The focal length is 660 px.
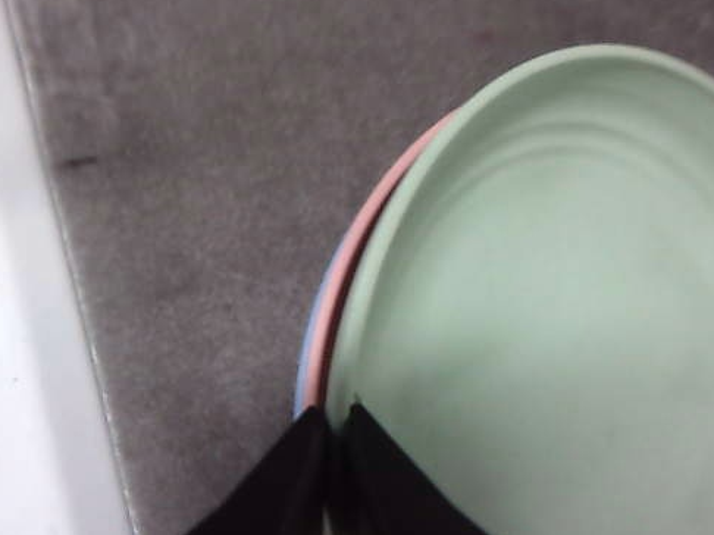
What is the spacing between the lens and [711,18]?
0.872 ft

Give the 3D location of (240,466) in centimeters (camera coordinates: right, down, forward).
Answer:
(-3.2, 5.5, 18.0)

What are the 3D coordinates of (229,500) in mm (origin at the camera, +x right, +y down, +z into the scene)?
(-17, 31, 86)

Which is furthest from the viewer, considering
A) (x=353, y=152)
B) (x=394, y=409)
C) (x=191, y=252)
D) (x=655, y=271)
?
(x=353, y=152)

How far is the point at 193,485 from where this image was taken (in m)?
0.18

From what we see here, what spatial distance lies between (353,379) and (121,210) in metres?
0.10

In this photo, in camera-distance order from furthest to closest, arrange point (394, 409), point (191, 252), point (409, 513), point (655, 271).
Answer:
point (191, 252), point (655, 271), point (394, 409), point (409, 513)

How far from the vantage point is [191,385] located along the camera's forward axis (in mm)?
180

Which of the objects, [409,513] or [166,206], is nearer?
[409,513]

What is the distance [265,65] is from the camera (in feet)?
0.67

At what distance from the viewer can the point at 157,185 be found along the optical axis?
0.19 meters

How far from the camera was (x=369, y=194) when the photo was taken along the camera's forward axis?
20.7cm

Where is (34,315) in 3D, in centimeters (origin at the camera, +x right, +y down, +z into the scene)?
(-8.5, 1.3, 17.2)

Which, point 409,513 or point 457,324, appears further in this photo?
point 457,324

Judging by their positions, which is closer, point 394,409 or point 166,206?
point 394,409

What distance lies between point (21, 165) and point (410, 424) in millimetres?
127

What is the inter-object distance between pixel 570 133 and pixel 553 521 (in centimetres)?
9.0

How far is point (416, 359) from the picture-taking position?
0.430 feet

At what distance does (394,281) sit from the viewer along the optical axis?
12.5 cm

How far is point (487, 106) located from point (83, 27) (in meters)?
0.13

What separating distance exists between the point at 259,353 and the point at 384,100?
9.1cm

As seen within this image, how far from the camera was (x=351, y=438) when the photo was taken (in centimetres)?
10.6

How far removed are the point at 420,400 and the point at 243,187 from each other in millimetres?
93
